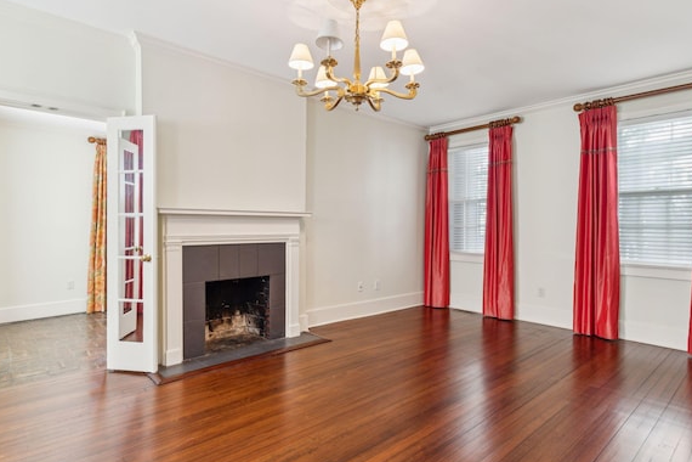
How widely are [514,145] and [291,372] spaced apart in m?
4.01

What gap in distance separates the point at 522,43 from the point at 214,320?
3892 mm

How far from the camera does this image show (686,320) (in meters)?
3.85

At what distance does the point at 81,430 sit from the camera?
240cm

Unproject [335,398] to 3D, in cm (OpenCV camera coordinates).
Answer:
(-7, 119, 284)

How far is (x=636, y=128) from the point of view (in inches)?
165

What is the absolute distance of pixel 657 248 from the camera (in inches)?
160

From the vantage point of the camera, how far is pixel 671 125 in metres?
3.98

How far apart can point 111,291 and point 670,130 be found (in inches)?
218

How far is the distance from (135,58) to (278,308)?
8.80 ft

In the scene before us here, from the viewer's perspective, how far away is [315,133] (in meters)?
4.76

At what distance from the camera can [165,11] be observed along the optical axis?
291 centimetres

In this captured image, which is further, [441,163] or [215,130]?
[441,163]

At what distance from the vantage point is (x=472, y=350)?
3.90m

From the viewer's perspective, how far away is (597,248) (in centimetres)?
431

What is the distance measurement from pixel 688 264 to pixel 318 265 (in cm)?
389

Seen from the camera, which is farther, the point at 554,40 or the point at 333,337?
the point at 333,337

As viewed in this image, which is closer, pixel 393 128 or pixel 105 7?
pixel 105 7

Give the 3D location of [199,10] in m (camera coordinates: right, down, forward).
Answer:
(-1.05, -1.59, 2.89)

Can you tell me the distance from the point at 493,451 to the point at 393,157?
425cm

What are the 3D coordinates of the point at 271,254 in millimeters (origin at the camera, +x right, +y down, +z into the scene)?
(-779, 248, 4181)

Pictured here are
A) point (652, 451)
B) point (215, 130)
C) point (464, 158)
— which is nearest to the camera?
point (652, 451)

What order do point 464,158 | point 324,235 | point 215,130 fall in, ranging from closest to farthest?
point 215,130
point 324,235
point 464,158
